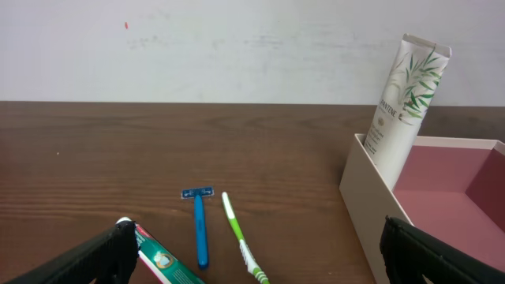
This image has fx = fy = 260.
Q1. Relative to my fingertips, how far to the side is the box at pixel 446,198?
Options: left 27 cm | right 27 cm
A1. right 27 cm

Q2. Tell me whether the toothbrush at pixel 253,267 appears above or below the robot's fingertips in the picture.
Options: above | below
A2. below

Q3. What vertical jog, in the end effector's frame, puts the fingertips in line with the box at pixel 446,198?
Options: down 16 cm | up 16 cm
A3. down 16 cm

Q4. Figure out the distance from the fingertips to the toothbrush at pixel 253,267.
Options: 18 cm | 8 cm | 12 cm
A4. 18 cm

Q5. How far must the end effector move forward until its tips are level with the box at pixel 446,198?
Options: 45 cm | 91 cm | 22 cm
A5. 22 cm

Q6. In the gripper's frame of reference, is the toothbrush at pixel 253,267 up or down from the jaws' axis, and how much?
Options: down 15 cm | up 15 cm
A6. down 15 cm

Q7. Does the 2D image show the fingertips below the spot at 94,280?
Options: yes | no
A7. no

